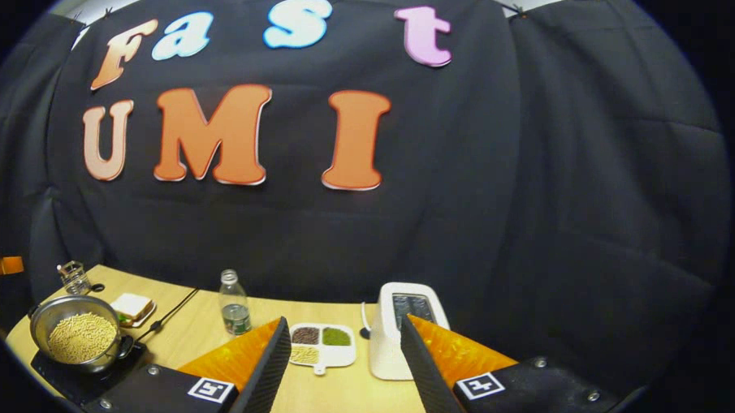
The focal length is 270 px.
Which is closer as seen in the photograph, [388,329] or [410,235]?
[388,329]

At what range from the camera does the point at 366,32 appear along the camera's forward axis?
56.8cm

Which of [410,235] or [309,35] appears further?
[410,235]

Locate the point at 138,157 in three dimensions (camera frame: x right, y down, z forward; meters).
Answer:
(-0.658, -0.183, 0.558)

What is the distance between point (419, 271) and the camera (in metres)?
0.768

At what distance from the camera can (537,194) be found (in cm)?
70.7

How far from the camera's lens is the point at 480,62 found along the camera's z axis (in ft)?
2.107

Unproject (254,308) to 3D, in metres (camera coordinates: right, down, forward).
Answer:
(-0.301, 0.313, 0.629)

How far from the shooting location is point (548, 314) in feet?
2.037

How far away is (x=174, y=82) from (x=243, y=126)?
27.8 centimetres

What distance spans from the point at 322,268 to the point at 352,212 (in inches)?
8.19

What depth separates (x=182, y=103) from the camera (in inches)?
21.27

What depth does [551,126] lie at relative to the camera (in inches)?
25.05

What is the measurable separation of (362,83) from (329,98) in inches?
3.75

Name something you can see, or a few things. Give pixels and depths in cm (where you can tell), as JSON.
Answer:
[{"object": "white toaster", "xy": [389, 346]}, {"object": "water bottle", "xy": [235, 303]}, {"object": "cable", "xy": [171, 312]}, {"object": "pot", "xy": [79, 334]}, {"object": "black side handle", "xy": [124, 348]}, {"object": "sandwich", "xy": [133, 306], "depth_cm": 42.9}]

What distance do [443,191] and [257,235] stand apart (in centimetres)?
53.1

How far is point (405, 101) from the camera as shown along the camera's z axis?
644 mm

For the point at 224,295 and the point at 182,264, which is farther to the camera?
the point at 182,264
